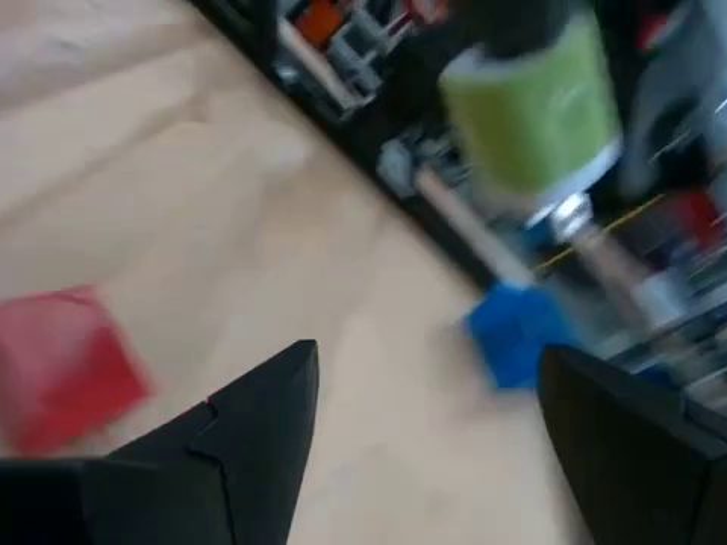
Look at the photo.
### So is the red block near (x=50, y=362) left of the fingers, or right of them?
left

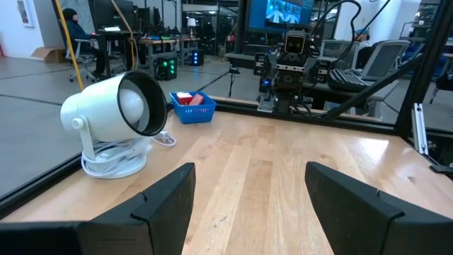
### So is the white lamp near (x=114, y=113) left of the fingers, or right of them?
left

